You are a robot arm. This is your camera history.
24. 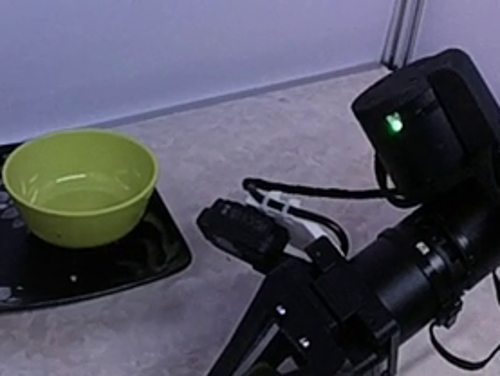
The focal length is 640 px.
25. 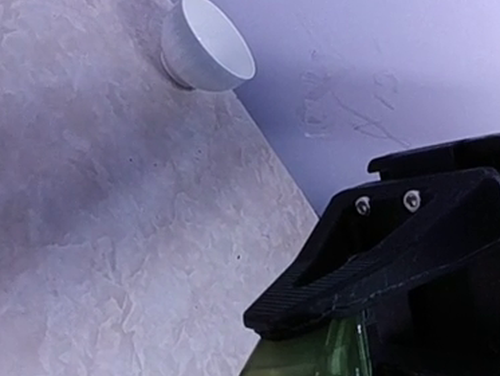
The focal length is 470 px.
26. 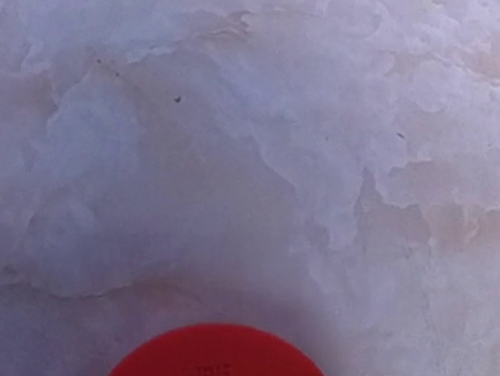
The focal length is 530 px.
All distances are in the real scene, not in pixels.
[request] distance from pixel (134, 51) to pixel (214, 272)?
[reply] 62 mm.
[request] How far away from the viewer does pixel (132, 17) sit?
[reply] 137 mm.
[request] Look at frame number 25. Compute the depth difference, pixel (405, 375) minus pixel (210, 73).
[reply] -320 mm.
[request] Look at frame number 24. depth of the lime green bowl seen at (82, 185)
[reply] 491 mm.
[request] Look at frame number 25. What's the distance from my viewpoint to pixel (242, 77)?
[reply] 487 mm.
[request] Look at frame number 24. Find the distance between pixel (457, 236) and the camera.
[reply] 325 mm.
